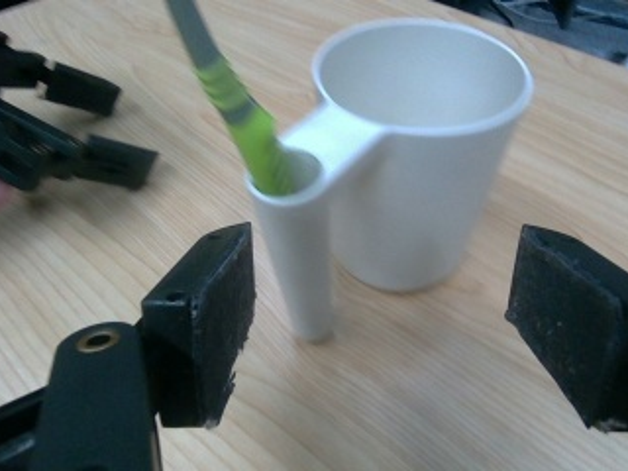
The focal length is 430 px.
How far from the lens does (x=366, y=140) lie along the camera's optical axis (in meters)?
0.123

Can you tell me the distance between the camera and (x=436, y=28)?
0.552 feet

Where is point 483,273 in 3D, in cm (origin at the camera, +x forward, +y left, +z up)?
(20.6, -8.4, -1.9)

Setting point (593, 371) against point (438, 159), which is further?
point (438, 159)

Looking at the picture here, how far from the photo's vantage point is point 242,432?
0.168 m

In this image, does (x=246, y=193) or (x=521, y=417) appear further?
(x=246, y=193)

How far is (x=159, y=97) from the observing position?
31.9 cm

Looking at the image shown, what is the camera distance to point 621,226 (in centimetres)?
22.0

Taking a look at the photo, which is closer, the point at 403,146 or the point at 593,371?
the point at 593,371

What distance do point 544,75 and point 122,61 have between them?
1.090 feet

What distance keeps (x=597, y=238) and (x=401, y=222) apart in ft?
0.430

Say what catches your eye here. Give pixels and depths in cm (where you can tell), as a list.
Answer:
- toothbrush (234,104)
- slim white tube (299,256): 13.2 cm

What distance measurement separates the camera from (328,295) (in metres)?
0.162

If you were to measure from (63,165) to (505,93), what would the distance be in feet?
0.661

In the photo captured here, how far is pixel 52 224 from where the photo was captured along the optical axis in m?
0.245

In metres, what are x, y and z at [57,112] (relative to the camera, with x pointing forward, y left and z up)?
(0.312, 0.180, 0.087)

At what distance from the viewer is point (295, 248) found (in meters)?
0.127

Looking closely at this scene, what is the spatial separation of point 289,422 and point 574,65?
333mm
